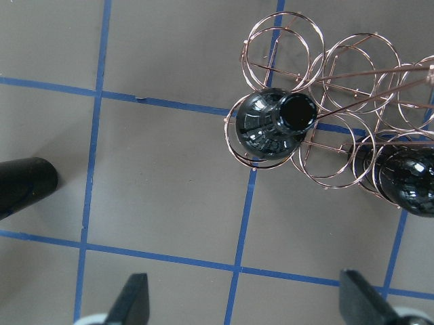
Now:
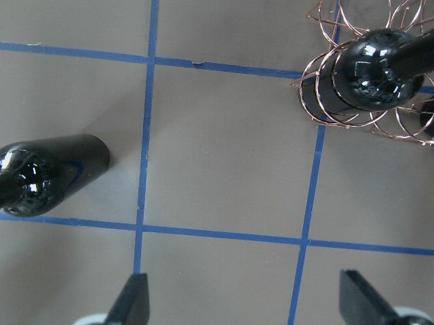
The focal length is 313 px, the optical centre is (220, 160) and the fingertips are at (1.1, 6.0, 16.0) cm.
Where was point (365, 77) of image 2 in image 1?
[253, 130]
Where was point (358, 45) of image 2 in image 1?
[252, 98]
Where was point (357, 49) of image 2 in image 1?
[250, 102]
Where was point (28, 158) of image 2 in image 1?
out of view
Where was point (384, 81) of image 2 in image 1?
[270, 135]
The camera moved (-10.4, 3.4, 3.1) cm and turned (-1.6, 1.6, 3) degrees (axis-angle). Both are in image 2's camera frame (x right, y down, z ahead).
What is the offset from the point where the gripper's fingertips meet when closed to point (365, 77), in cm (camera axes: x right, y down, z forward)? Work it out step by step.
Match in image 1: (253, 130)
Lens distortion: small
Corrected for the turn = (253, 130) rotated by (1.6, -1.6, -3) degrees = (242, 120)
Disparity in x = 242 − 365 = -123 px
Pixels from centre = 242 − 220 = 22 px
Depth = (focal length × move right − pixels from centre × move ahead) ÷ disparity = (313 × (-10.4) − 22 × 3.1) ÷ (-123) = (-3255.2 − 68.2) ÷ (-123) = -3323.4 ÷ (-123) = 27.0 cm
Right of the camera = (x − centre x) × depth ÷ focal length = (365 − 220) × 27.0 ÷ 313 = 12.5 cm
Down from the camera = (y − centre y) × depth ÷ focal length = (77 − 160) × 27.0 ÷ 313 = -7.2 cm
Offset = (right, down, depth) − fingertips = (12.5, -7.2, 27.0) − (1.1, 6.0, 16.0) = (11.4, -13.2, 11.0) cm
Is that point where the fingertips would close? no
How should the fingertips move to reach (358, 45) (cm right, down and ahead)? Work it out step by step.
Match in image 1: (252, 98)
Lens distortion: small
Corrected for the turn = (252, 98) rotated by (1.6, -1.6, -3) degrees = (240, 88)
Disparity in x = 240 − 358 = -118 px
Pixels from centre = 240 − 220 = 20 px
Depth = (focal length × move right − pixels from centre × move ahead) ÷ disparity = (313 × (-10.4) − 20 × 3.1) ÷ (-118) = (-3255.2 − 62) ÷ (-118) = -3317.2 ÷ (-118) = 28.1 cm
Right of the camera = (x − centre x) × depth ÷ focal length = (358 − 220) × 28.1 ÷ 313 = 12.4 cm
Down from the camera = (y − centre y) × depth ÷ focal length = (45 − 160) × 28.1 ÷ 313 = -10.3 cm
Offset = (right, down, depth) − fingertips = (12.4, -10.3, 28.1) − (1.1, 6.0, 16.0) = (11.3, -16.3, 12.1) cm
Is that point where the fingertips would close? no
